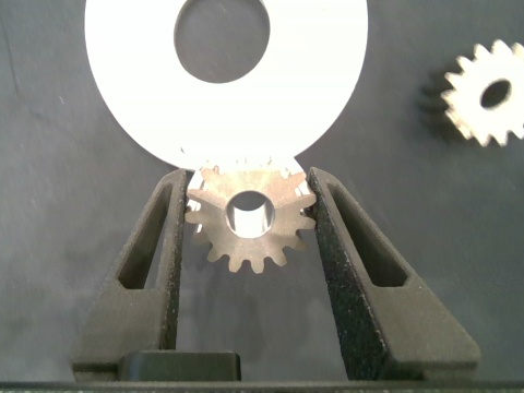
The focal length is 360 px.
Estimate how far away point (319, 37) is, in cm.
17.1
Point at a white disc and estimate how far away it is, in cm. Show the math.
Location: (198, 120)
Edges: (97, 84), (355, 84)
Size in the image = 355 - 97 = 258 px
True size ≈ 13.0 cm
Depth = focal length * true size / size in the image = 360 * 13.0 / 258 = 18.1 cm
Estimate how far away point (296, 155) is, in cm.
18.9
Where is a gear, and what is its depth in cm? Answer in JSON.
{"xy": [508, 66], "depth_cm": 15.2}
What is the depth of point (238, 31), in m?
0.18
